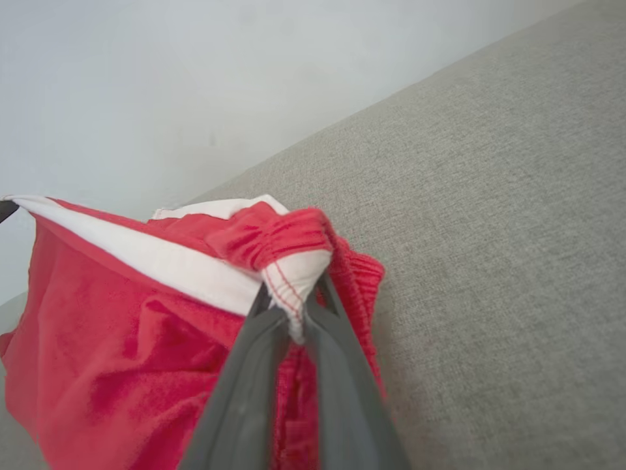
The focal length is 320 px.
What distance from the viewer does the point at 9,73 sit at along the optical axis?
421 mm

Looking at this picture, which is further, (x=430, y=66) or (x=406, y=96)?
(x=430, y=66)

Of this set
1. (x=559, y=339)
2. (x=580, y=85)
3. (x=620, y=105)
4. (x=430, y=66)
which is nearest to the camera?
(x=559, y=339)

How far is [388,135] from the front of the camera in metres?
0.234

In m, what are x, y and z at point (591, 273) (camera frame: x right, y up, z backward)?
(0.094, -0.013, -0.106)

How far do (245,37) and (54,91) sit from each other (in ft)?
0.915

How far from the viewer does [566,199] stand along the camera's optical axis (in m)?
0.130

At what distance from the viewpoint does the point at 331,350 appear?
0.069 meters

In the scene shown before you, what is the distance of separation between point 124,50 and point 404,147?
1.331ft

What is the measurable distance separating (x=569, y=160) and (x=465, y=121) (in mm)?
71

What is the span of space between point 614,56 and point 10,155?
72.1 cm

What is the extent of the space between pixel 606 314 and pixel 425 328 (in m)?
0.055

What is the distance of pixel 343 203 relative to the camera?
0.195m

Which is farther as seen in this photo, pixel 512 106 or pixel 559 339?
pixel 512 106

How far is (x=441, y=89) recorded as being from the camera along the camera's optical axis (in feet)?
0.825

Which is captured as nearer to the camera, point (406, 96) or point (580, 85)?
point (580, 85)

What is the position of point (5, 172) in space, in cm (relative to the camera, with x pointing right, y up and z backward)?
(-50.5, 10.3, -50.6)

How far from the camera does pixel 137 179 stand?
52.4cm

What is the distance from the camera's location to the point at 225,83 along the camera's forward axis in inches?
17.47

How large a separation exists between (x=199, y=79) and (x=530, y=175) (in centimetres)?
42.6

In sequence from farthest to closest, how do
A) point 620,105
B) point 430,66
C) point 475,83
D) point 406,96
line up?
point 430,66 → point 406,96 → point 475,83 → point 620,105

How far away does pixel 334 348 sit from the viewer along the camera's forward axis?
69 millimetres

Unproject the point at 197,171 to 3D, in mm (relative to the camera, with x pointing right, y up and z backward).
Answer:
(-187, 102, -519)
